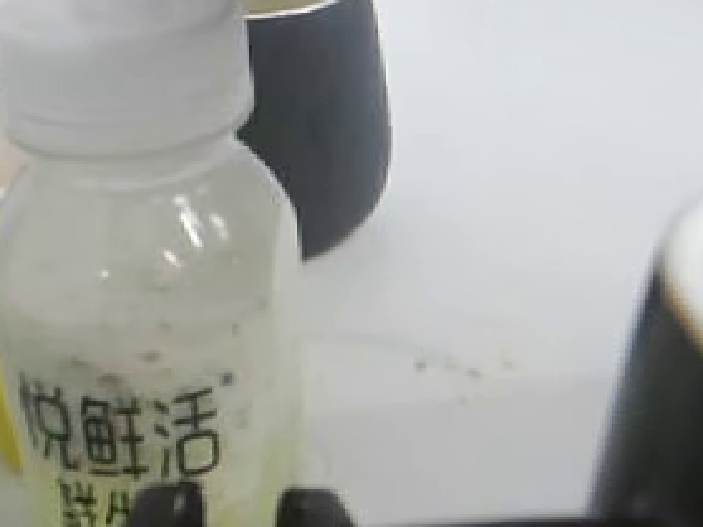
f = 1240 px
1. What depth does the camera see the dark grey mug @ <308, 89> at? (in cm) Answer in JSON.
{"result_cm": 37.8}
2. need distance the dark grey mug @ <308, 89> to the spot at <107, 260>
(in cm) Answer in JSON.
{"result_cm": 20.9}
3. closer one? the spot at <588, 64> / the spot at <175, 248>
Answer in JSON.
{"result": "spot at <175, 248>"}
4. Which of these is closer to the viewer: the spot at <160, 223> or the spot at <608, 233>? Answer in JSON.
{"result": "spot at <160, 223>"}
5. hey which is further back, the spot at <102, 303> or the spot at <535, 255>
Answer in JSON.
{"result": "spot at <535, 255>"}
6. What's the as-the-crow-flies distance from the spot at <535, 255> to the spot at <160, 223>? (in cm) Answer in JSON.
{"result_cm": 24.7}
